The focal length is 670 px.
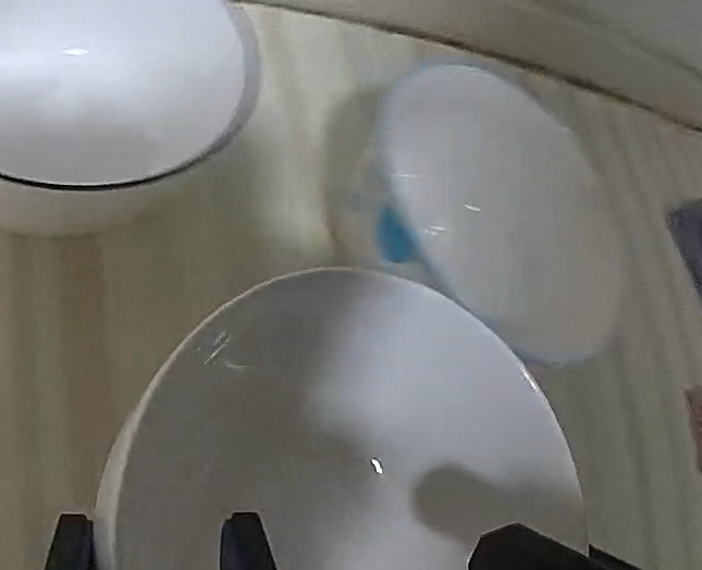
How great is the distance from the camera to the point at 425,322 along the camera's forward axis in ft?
0.50

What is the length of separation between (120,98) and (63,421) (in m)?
0.13

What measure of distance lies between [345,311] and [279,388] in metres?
0.02

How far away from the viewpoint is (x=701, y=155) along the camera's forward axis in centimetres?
49.9

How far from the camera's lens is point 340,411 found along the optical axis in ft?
0.54

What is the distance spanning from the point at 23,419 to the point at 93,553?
0.10 meters

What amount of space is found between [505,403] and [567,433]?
0.15 m

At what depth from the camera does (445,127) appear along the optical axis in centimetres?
23.1

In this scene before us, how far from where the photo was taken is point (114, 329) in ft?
0.67

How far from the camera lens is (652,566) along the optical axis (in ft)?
0.97

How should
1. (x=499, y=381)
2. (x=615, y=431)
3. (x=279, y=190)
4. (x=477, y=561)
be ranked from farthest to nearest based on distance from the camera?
(x=615, y=431) → (x=279, y=190) → (x=499, y=381) → (x=477, y=561)

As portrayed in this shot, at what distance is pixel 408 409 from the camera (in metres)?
0.16

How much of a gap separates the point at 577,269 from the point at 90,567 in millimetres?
201

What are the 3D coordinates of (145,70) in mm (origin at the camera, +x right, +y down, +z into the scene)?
(-70, -79, 224)

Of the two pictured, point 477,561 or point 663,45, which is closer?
point 477,561

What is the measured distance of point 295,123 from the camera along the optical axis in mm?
277

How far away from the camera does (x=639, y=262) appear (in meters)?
0.38

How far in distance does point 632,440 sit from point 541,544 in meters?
0.22

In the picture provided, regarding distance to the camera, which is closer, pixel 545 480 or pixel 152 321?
pixel 545 480

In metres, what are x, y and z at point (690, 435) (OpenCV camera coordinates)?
(0.203, 0.077, 0.347)

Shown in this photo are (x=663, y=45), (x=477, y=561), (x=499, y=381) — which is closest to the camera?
(x=477, y=561)

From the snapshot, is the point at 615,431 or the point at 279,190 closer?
the point at 279,190

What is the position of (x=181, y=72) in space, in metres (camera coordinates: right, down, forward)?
(-0.053, -0.072, 0.212)
